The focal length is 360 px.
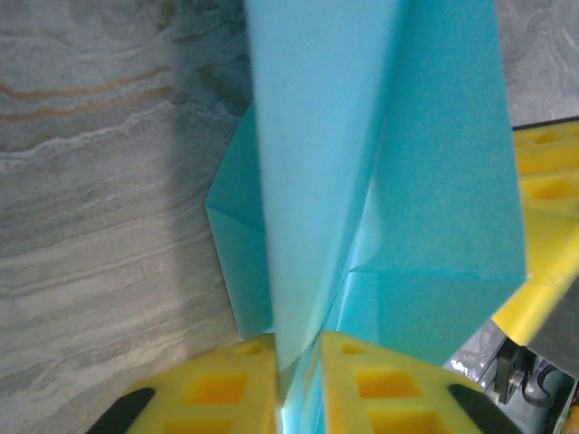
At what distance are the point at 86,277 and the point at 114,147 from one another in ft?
0.08

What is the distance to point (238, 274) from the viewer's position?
3.21 inches

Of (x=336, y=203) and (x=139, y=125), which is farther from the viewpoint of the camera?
(x=336, y=203)

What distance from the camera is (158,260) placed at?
2.83 inches

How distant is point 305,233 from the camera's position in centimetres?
7.8

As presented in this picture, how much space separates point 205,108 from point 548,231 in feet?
0.25

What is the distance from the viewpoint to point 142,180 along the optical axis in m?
0.07

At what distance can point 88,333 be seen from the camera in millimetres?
66

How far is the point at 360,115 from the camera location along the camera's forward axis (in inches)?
3.31

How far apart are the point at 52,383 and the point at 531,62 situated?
22.1 centimetres

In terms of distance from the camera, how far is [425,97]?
0.291ft

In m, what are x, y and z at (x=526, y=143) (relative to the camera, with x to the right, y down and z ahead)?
(0.071, -0.023, 0.106)

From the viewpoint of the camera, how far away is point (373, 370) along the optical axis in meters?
0.07

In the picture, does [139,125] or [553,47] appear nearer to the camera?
[139,125]

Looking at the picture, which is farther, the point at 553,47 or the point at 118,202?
the point at 553,47

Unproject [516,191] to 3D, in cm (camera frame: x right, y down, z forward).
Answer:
(5.1, -0.6, 8.1)

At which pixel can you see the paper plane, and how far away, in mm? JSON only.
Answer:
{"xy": [307, 181], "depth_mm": 75}

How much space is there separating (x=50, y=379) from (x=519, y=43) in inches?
8.03
